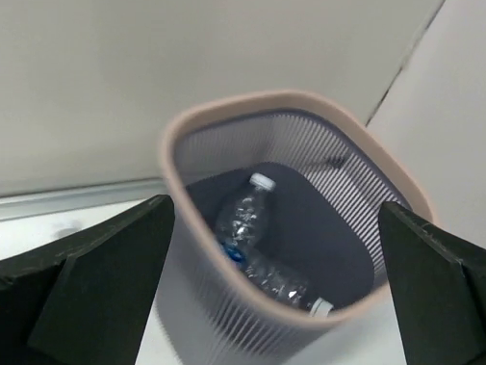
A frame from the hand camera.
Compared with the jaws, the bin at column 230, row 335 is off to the left.
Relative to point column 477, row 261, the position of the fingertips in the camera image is higher.
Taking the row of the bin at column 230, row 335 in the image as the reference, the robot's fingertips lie above it.
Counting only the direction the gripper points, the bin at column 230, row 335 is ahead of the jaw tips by 1.4 cm.
